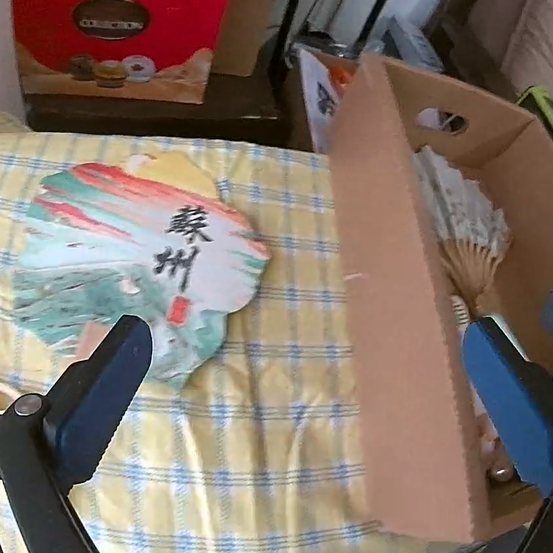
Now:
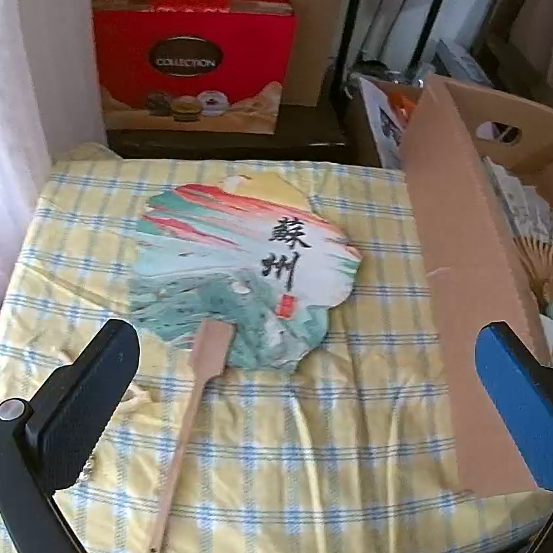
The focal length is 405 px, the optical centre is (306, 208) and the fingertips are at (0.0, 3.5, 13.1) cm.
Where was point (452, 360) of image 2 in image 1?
[366, 377]
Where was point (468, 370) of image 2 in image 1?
[384, 388]
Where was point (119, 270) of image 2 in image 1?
[7, 260]
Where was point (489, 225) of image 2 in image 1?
[414, 226]
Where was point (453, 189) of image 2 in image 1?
[379, 182]
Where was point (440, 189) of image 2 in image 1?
[366, 181]
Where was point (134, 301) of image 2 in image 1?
[18, 297]
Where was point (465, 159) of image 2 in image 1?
[393, 150]
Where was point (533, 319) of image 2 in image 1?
[451, 337]
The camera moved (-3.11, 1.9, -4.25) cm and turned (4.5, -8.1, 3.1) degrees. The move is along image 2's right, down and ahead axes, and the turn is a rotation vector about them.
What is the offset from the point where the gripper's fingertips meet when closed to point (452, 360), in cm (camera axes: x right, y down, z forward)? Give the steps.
In image 1: (366, 377)
Lens distortion: significant, but it mostly cancels in the depth
Corrected for the turn = (366, 377) rotated by (-4.5, 8.1, -3.1) degrees = (440, 417)
Shift in y = 417 - 360 = 57 px
Pixels from centre = 417 - 208 = 209 px
Depth = (focal length · move down - pixels from centre · move ahead) / shift = (405 · 1.9 - 209 · (-4.25)) / 57 = (769.5 - (-888.25)) / 57 = 1657.75 / 57 = 29.1 cm
Right of the camera ≈ 11.6 cm
Down from the camera ≈ 12.1 cm
From the fingertips = (right, down, depth) - fingertips = (11.6, 12.1, 29.1) - (0.0, 3.5, 13.1) = (11.6, 8.6, 16.0) cm
Between the fingers? no
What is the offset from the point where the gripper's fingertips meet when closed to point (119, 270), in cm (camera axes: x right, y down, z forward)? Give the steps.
In image 1: (7, 260)
Lens distortion: too large to triangulate
Depth by eye ≈ 31.3 cm
Right of the camera ≈ -15.8 cm
Down from the camera ≈ 5.3 cm
From the fingertips = (right, down, depth) - fingertips = (-15.8, 5.3, 31.3) - (0.0, 3.5, 13.1) = (-15.8, 1.8, 18.2) cm
Between the fingers? no
